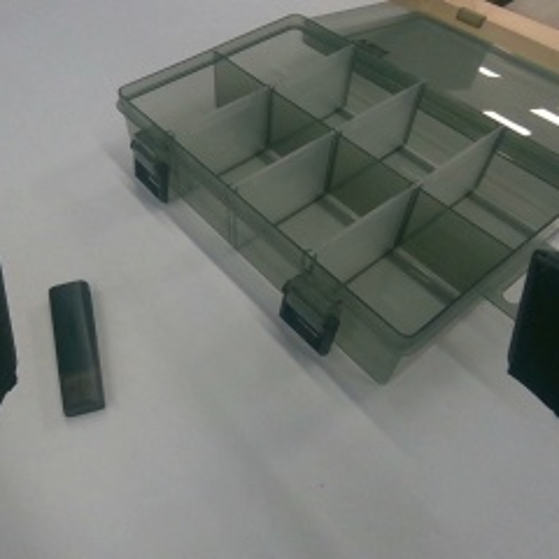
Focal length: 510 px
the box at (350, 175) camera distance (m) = 0.250
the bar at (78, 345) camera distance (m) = 0.211
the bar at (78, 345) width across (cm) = 1.6
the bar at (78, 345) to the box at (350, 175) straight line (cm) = 15.1
